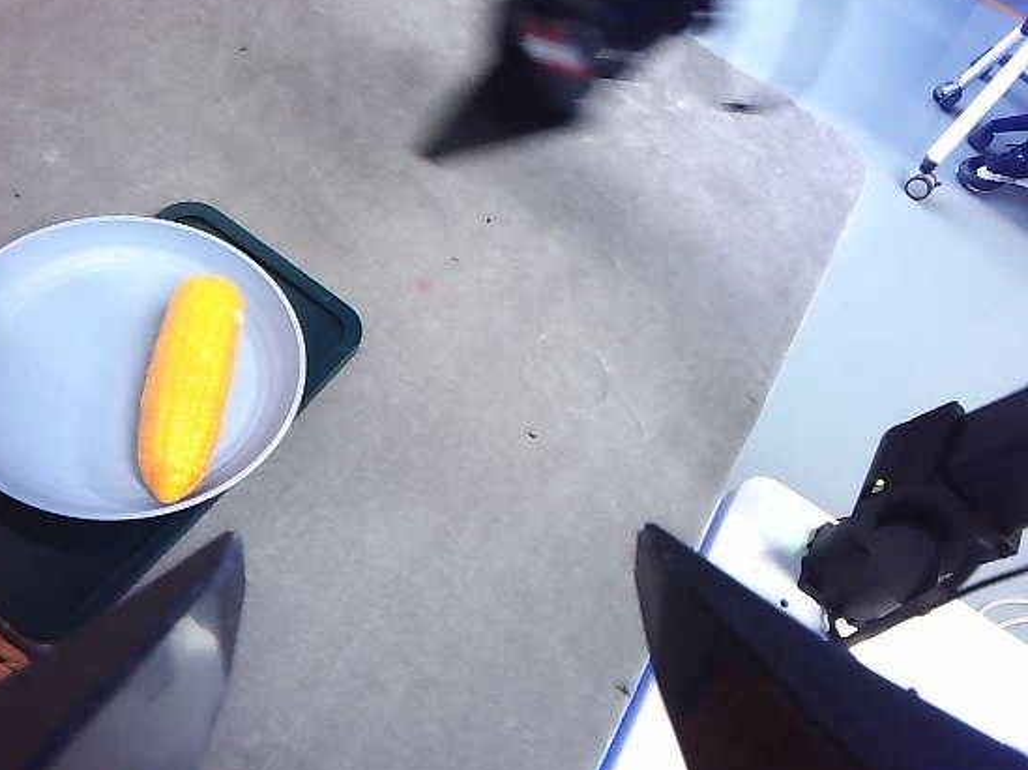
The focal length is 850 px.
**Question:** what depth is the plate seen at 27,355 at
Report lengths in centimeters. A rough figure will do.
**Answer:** 50 cm

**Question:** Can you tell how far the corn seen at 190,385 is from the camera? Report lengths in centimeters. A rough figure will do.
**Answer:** 48 cm

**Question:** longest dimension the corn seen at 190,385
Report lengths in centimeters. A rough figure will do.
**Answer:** 14 cm

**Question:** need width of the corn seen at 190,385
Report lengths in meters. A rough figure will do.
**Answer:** 0.05 m

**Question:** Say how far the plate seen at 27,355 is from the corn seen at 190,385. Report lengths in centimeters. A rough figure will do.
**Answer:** 11 cm

